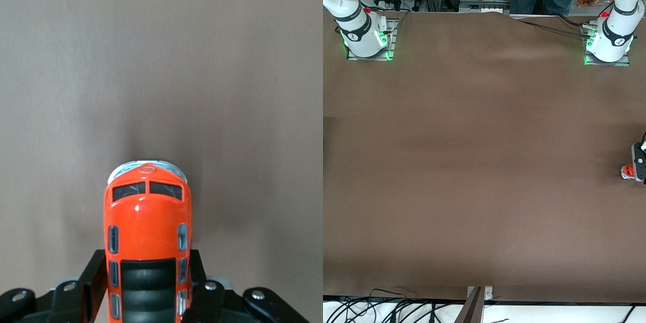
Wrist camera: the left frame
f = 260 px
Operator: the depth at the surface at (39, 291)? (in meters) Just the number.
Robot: 0.179
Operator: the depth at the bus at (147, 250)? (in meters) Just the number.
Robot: 0.121
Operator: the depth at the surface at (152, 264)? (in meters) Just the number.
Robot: 0.121
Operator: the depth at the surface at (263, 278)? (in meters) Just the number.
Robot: 0.192
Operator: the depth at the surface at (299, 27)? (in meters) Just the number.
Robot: 0.170
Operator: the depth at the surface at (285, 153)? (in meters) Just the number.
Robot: 0.181
